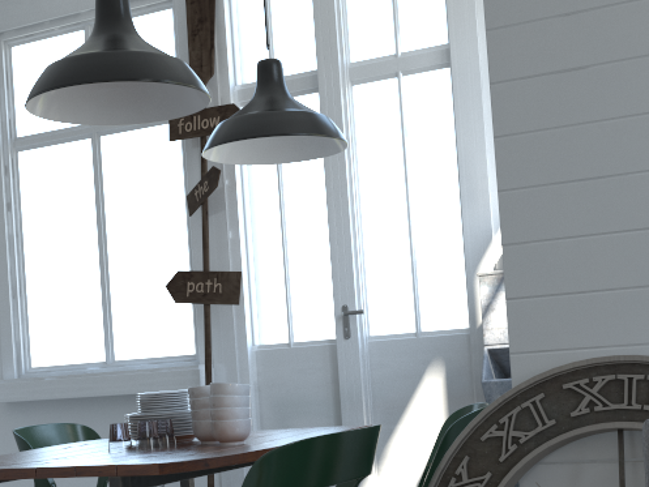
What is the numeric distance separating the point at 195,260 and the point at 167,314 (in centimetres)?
38

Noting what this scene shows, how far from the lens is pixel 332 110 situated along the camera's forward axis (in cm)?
604

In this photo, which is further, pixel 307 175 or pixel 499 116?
pixel 307 175

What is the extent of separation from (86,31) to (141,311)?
5.48 ft

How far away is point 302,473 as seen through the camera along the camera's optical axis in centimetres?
286

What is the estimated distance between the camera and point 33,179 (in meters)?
6.96

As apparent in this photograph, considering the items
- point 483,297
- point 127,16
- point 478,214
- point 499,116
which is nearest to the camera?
point 499,116

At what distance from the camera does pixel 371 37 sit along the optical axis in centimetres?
606

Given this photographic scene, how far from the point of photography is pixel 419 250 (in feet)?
19.2

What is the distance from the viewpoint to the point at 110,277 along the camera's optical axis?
667 cm

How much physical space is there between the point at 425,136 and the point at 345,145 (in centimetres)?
78

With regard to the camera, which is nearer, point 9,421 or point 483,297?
point 483,297

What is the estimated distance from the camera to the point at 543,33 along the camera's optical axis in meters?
3.18

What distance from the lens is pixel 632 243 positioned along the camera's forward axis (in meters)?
3.04

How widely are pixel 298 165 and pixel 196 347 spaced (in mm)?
1148

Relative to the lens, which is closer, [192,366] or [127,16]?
[127,16]

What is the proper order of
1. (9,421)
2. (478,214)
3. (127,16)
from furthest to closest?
(9,421) > (478,214) > (127,16)

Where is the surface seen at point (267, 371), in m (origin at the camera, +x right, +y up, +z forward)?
(-0.31, -0.69, 6.17)

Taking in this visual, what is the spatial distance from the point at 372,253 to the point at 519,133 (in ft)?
9.25

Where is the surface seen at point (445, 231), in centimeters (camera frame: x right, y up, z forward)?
(60, 6, 581)

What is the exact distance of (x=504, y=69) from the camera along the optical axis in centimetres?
322

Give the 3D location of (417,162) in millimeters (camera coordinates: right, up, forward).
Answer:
(466, 404, 5902)

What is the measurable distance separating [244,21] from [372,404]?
2.19m
